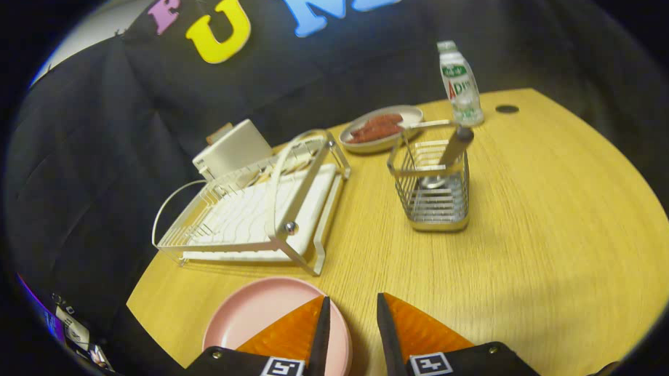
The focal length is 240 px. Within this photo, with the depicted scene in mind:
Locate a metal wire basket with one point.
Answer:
(435, 189)

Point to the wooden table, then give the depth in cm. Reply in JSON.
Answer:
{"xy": [536, 247], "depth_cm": 16.1}

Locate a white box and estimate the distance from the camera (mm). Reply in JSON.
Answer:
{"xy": [231, 149], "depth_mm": 603}

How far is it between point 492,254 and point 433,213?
0.09 metres

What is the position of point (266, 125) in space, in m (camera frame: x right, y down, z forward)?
(-0.251, -0.265, 0.826)

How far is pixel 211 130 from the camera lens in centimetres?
90.1

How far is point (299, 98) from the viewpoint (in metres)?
0.72

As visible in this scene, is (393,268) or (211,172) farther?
(211,172)

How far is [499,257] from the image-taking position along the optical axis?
177 millimetres

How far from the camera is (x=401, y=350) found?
71 mm

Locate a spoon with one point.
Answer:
[451,152]

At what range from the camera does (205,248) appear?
0.31m

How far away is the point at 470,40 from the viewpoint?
1.454 feet

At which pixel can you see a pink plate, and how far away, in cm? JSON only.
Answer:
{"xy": [258, 316], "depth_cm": 23.5}

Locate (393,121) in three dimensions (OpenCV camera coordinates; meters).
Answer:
(0.141, -0.190, 0.550)

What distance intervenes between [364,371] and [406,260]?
13.6cm

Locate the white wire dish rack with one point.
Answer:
(255, 214)

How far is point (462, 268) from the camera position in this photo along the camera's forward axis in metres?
0.19

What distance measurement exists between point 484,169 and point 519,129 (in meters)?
0.18

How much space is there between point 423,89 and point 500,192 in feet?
1.59

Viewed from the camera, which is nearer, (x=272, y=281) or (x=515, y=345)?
(x=515, y=345)

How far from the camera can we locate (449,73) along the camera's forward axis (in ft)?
1.13

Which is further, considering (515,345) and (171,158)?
(171,158)
